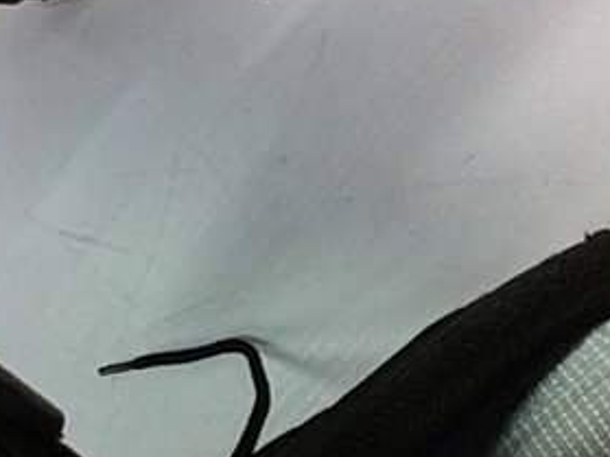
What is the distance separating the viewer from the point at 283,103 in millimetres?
261

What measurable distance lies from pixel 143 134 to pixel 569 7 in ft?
0.548

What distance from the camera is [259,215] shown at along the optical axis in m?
0.253

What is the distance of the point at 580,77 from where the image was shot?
0.681ft

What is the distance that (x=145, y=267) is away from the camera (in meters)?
0.274

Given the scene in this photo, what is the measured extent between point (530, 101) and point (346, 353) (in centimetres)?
9.3

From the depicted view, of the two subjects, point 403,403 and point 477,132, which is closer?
point 403,403

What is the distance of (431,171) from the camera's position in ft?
0.737

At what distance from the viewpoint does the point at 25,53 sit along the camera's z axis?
358 mm

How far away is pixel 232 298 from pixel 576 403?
0.137 metres

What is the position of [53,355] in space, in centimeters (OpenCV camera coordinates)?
(-10.2, 5.0, 28.9)

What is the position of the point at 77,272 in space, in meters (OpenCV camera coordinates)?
(-0.091, 0.017, 0.293)

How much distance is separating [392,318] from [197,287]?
0.246 ft

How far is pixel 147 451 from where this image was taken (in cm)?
25.2

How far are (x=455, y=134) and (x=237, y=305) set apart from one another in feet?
0.296

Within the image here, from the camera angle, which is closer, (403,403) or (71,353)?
(403,403)

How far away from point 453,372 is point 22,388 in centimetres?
6.5

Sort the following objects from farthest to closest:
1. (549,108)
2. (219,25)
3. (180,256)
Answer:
1. (219,25)
2. (180,256)
3. (549,108)

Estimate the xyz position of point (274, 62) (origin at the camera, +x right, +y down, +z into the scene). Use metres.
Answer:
(-0.011, -0.060, 0.268)

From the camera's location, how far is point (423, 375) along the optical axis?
0.118 m

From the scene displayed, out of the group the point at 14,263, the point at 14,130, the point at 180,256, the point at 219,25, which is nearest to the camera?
the point at 180,256

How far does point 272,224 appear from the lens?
24.9cm

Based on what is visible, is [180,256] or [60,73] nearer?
[180,256]
